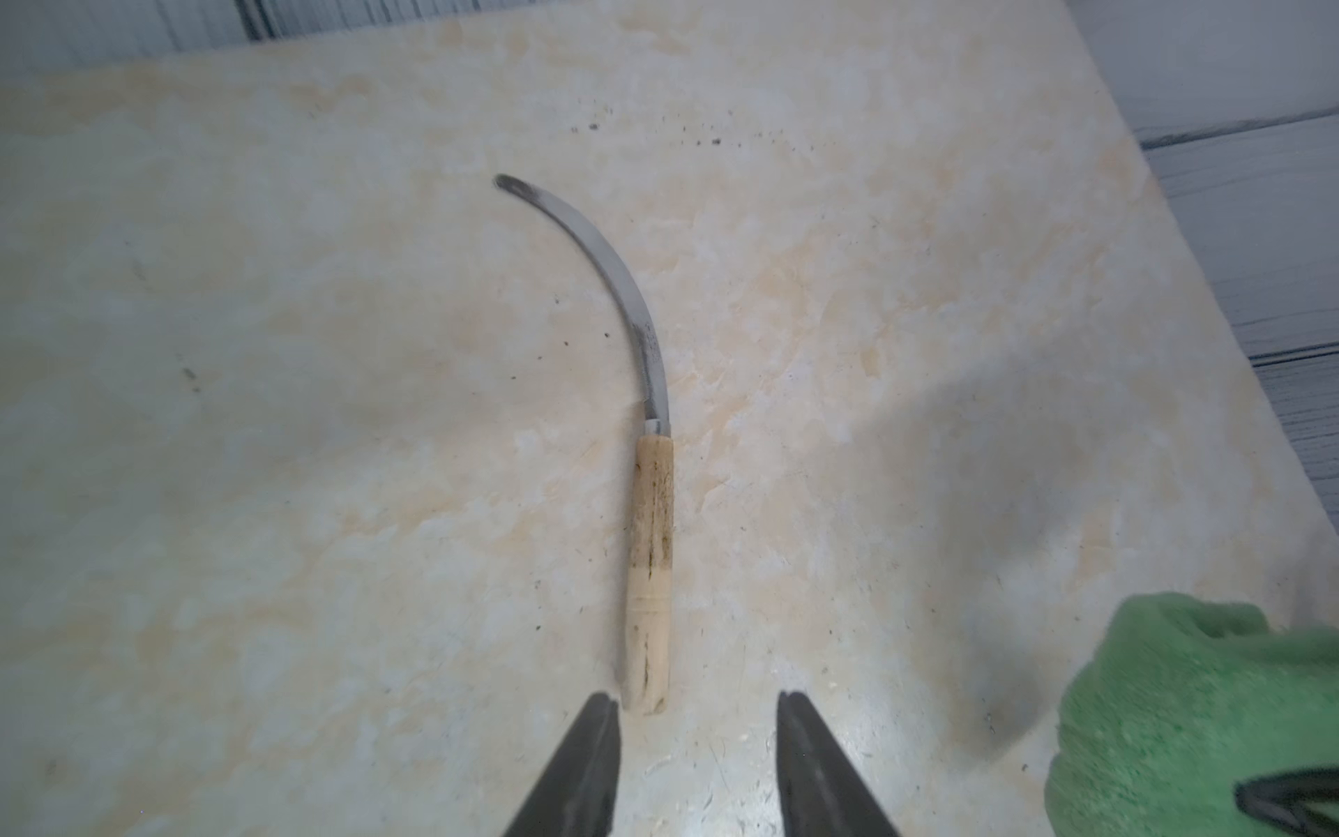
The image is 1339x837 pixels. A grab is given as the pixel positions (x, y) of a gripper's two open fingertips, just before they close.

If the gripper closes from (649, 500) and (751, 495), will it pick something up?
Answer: No

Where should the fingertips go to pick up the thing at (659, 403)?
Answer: [[606, 534], [688, 536]]

